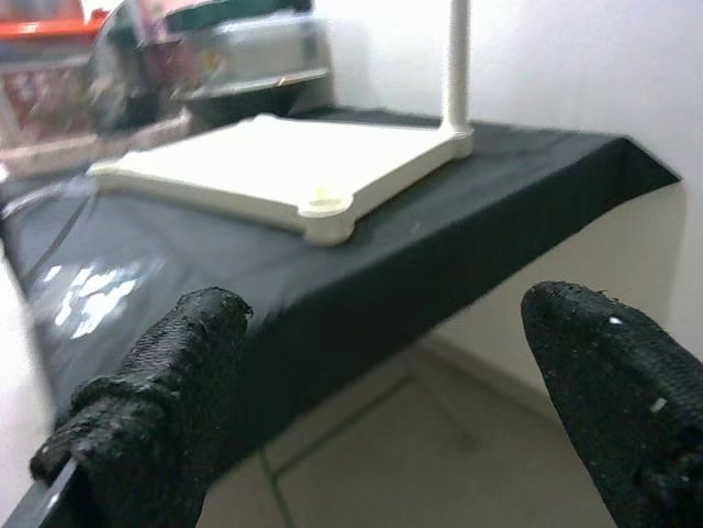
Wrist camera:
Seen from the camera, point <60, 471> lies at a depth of 0.053 meters.
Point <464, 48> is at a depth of 0.664 meters.
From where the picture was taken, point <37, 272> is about 0.472 meters away.
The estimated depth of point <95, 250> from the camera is 0.500 meters.
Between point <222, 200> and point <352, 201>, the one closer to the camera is point <352, 201>.
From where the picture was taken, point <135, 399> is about 0.061 meters away.
